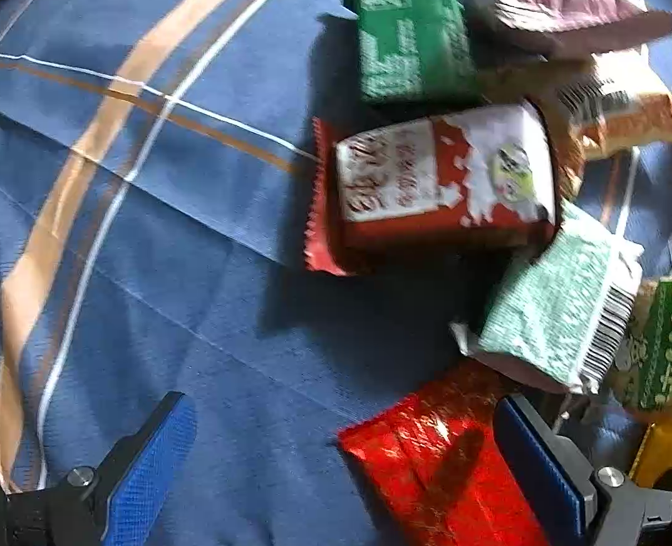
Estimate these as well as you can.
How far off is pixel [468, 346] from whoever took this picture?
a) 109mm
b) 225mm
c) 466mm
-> a
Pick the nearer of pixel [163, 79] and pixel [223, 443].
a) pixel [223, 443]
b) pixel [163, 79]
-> a
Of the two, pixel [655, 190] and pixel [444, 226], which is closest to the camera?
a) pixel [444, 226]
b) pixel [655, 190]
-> a
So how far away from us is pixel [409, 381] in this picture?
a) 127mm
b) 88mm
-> a
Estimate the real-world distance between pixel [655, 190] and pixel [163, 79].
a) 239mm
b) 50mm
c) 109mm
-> a
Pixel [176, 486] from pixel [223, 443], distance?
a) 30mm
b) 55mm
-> a
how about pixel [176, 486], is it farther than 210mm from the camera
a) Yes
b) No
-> b
